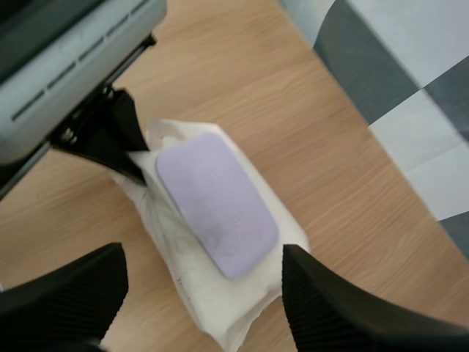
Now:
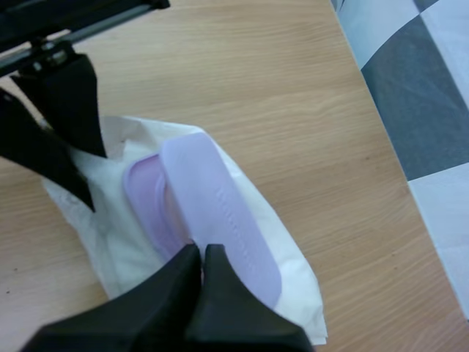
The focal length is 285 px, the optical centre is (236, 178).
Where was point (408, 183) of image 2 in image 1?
[369, 127]
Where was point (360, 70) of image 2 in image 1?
[313, 46]
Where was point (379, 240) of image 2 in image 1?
[354, 177]
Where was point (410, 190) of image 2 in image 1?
[371, 132]
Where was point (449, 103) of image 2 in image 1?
[382, 56]
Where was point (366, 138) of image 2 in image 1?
[326, 100]
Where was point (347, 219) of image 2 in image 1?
[325, 166]
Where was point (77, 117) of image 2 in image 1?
[122, 134]
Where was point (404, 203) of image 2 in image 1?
[369, 144]
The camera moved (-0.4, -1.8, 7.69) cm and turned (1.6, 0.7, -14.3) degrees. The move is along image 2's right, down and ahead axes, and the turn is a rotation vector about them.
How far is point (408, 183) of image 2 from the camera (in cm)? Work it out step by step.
In image 1: (369, 127)
Lens distortion: small
Corrected for the turn = (369, 127) rotated by (-1.6, -0.7, 14.3) degrees = (372, 169)
Shift in x = 372 - 408 = -36 px
Pixels from centre = 372 - 236 = 136 px
Depth = (focal length * move right - pixels from centre * move ahead) / shift = (285 * (-0.4) - 136 * 7.69) / (-36) = (-114 - 1045.84) / (-36) = -1159.84 / (-36) = 32.2 cm
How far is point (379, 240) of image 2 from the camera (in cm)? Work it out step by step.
In image 1: (354, 177)
Lens distortion: small
Corrected for the turn = (354, 177) rotated by (-1.6, -0.7, 14.3) degrees = (346, 214)
Shift in x = 346 - 379 = -33 px
Pixels from centre = 346 - 236 = 110 px
Depth = (focal length * move right - pixels from centre * move ahead) / shift = (285 * (-0.4) - 110 * 7.69) / (-33) = (-114 - 845.9) / (-33) = -959.9 / (-33) = 29.1 cm
